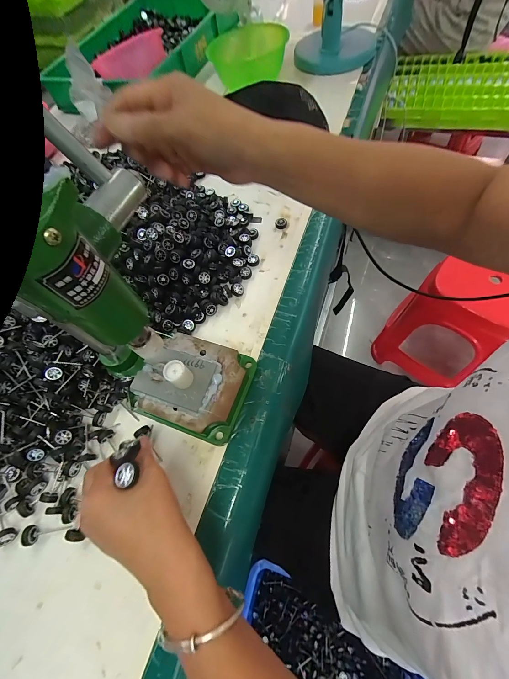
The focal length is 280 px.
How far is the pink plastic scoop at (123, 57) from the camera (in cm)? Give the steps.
Edges: (92, 68), (162, 33)
True size: about 19.3 cm
Size in pixels = sqrt((162 - 92)^2 + (68 - 33)^2) = 78 px
Distance from the camera = focal length * true size / size in pixels = 280 * 19.3 / 78 = 69.3 cm
